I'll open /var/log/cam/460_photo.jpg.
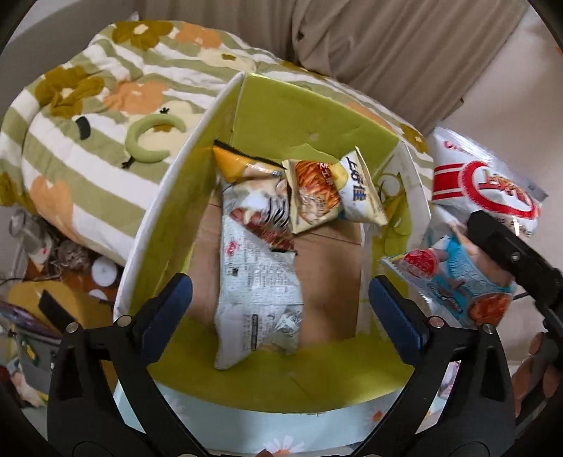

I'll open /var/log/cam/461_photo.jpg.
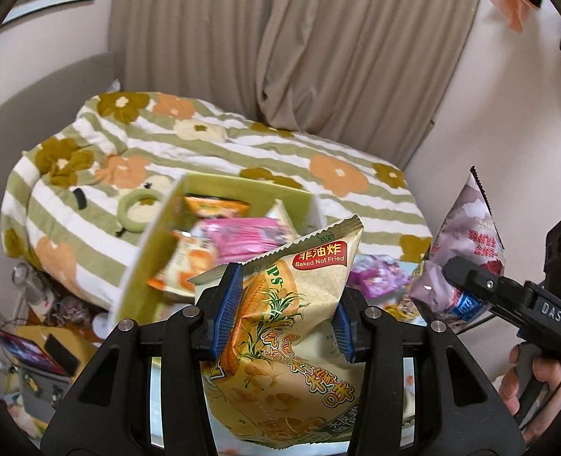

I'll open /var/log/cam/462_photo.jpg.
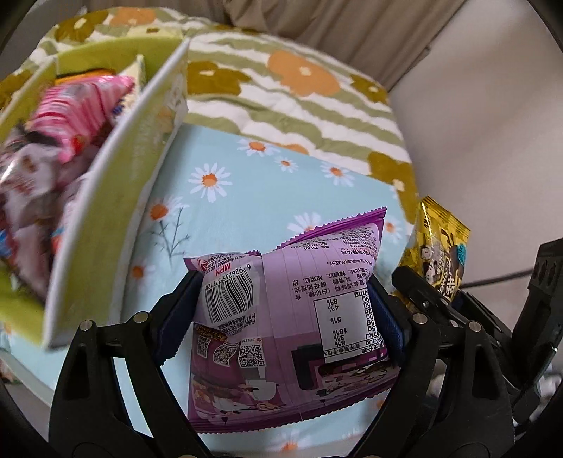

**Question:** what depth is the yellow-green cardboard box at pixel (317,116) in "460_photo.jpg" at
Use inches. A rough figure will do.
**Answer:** 11 inches

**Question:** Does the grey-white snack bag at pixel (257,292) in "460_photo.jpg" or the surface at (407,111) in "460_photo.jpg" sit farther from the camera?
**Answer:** the surface at (407,111) in "460_photo.jpg"

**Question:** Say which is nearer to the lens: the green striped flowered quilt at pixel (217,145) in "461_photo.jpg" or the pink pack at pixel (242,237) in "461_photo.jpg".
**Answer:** the pink pack

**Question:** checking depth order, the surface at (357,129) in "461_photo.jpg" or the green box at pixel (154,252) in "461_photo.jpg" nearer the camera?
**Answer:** the green box at pixel (154,252) in "461_photo.jpg"

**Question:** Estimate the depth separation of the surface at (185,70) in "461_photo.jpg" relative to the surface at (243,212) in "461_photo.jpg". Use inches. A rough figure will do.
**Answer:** 25 inches

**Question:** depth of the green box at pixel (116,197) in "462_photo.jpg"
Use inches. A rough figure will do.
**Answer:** 5 inches

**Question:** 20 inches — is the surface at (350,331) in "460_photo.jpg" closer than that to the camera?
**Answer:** yes

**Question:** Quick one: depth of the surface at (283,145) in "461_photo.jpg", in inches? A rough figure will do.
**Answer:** 40 inches

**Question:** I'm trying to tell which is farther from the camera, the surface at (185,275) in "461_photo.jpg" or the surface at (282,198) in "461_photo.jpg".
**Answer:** the surface at (282,198) in "461_photo.jpg"

